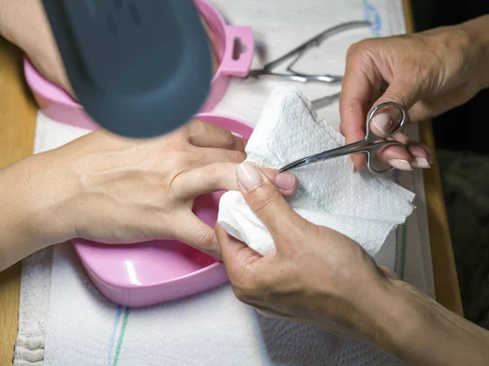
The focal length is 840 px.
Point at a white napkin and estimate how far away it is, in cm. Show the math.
Position in the image: (317, 182)
Endpoints: (249, 140), (393, 228)
Size in the image = sqrt((393 - 249)**2 + (228 - 140)**2) = 169 px
True size ~ 11.0 cm
Depth = focal length * true size / size in the image = 840 * 11.0 / 169 = 54.7 cm
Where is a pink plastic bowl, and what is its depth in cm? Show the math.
Position in the image: (158, 256)
Endpoints: (113, 301), (252, 129)
Size in the image = sqrt((252 - 113)**2 + (301 - 129)**2) = 221 px
True size ~ 15.5 cm
Depth = focal length * true size / size in the image = 840 * 15.5 / 221 = 58.9 cm
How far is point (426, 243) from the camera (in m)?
0.628
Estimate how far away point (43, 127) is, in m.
0.660
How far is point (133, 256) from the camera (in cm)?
59.3
